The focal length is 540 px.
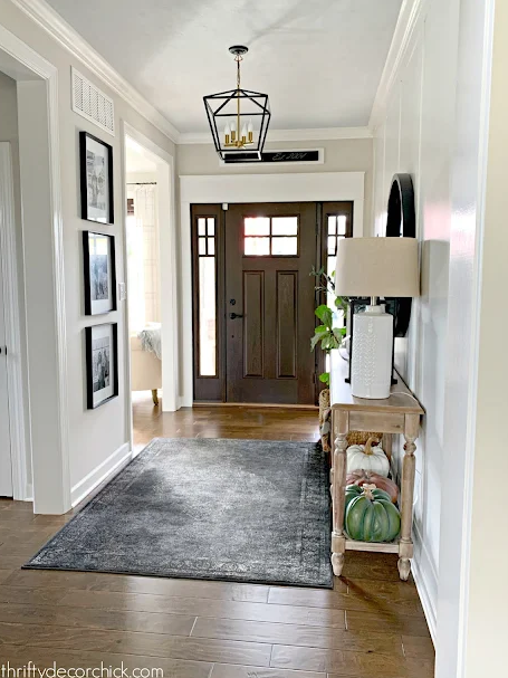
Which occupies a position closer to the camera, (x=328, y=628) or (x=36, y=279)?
(x=328, y=628)

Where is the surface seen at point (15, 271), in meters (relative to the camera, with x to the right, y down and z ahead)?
(-1.43, -0.40, 3.20)

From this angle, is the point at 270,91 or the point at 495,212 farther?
the point at 270,91

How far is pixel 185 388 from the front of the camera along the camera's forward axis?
5775mm

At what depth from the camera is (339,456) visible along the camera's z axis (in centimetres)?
243

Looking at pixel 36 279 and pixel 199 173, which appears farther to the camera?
pixel 199 173

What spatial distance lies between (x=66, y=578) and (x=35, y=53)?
8.44 feet

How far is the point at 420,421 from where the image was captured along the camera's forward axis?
2533mm

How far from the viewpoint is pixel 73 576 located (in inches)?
95.9

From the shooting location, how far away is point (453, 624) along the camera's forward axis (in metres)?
1.05

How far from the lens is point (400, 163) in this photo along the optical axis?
132 inches

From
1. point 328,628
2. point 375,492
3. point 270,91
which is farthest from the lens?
point 270,91

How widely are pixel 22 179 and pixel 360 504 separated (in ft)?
8.00

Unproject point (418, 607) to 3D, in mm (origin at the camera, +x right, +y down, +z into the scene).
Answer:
(673, 1098, 2213)

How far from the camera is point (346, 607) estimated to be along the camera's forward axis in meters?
2.21

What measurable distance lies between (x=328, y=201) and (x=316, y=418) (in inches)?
85.5

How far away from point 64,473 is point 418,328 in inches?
83.3

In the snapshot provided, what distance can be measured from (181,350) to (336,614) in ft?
12.6

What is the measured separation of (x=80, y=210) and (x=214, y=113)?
100 centimetres

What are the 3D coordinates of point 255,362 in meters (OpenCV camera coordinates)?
(0.01, 0.25, 5.70)

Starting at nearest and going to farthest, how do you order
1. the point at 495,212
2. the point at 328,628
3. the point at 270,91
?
1. the point at 495,212
2. the point at 328,628
3. the point at 270,91

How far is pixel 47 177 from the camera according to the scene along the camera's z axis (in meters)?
2.91

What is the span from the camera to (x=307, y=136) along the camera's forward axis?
17.5ft
